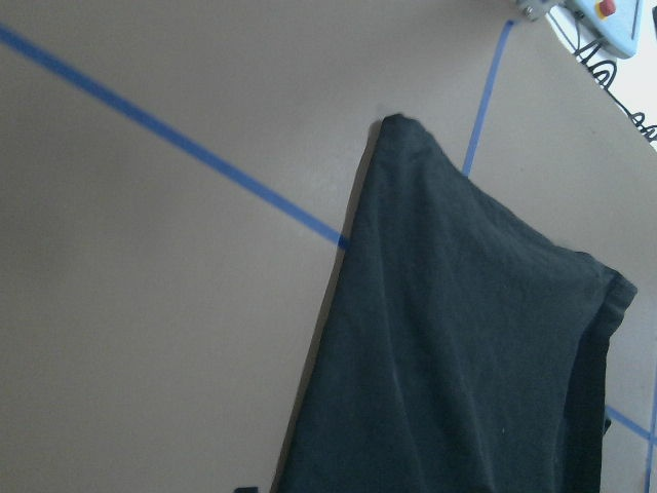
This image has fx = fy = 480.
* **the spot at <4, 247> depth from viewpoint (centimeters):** 22.5
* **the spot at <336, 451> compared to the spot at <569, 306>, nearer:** spot at <336, 451>
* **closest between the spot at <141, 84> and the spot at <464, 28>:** spot at <141, 84>
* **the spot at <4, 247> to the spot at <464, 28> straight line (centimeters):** 41.6
